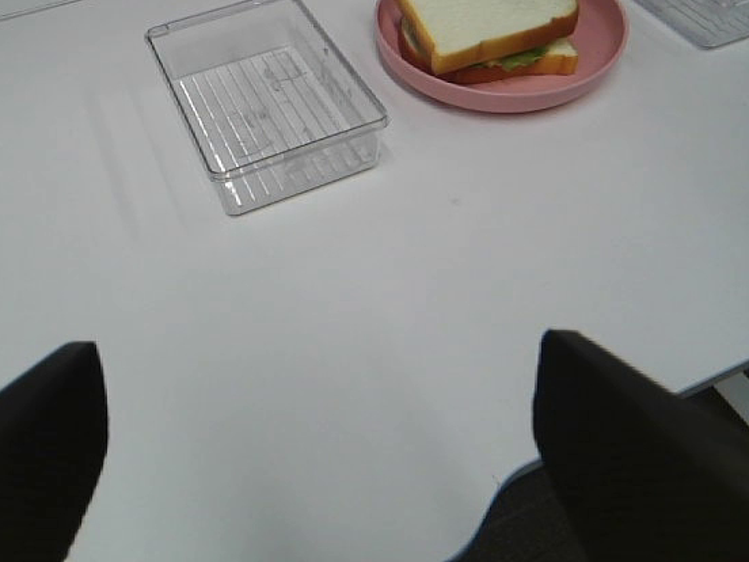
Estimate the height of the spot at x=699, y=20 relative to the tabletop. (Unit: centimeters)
Its height is 2.0 centimetres.
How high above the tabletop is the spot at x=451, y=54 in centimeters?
It's 4.7 centimetres up.
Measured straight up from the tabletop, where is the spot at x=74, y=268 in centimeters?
Its height is 0.0 centimetres.
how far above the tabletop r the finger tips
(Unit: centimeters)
The drop is 24.6 centimetres.
